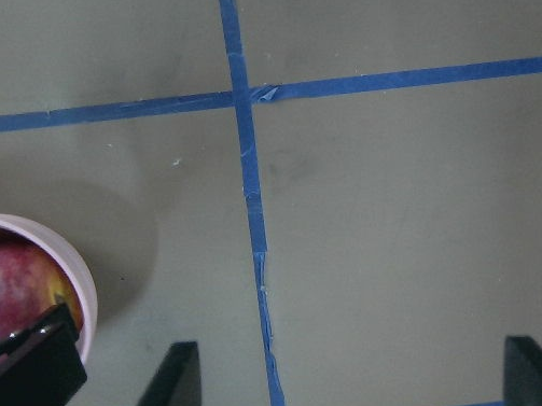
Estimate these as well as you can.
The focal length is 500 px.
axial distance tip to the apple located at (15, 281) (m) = 0.100
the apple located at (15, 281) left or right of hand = left
